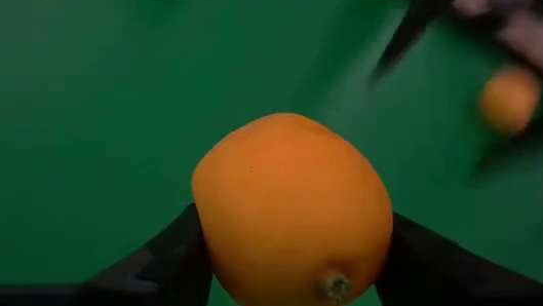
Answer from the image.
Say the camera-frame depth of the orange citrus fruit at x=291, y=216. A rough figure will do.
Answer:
Approximately 3 inches.
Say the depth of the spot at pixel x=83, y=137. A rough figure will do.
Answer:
Approximately 11 inches.
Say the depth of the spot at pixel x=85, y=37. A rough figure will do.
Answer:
Approximately 13 inches.
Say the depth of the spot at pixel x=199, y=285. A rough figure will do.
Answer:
Approximately 3 inches.
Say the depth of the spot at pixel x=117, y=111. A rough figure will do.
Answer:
Approximately 12 inches.
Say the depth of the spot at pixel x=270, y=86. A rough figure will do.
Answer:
Approximately 16 inches.
